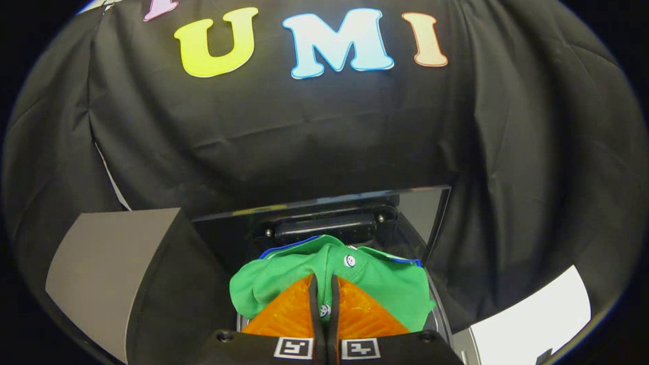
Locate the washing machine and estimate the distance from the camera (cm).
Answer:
(433, 323), 27.3 cm

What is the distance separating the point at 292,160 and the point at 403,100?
493 mm

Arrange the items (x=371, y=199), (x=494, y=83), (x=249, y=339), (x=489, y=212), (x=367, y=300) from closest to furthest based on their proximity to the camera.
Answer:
(x=249, y=339) < (x=367, y=300) < (x=371, y=199) < (x=494, y=83) < (x=489, y=212)

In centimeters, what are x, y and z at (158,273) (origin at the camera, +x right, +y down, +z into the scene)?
(-21.1, 12.7, 20.0)

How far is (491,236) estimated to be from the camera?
2.382 feet

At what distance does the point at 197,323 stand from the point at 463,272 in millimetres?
1136

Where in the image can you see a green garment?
[392, 282]

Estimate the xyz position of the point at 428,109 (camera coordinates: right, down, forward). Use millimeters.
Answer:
(410, -335, 777)

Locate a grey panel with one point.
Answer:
(105, 269)

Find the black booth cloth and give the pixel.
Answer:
(297, 132)

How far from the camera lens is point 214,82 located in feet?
2.113

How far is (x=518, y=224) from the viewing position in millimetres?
609

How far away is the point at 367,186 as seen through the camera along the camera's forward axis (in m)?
0.908

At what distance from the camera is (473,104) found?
686mm

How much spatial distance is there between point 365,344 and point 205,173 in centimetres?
89.7

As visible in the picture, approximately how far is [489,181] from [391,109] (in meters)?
0.495

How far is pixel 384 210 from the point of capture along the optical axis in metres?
0.277

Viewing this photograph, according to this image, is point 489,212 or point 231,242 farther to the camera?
point 489,212

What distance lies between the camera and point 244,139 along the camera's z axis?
2.504ft

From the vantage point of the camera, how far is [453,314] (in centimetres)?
81.5

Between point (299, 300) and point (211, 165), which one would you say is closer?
point (299, 300)
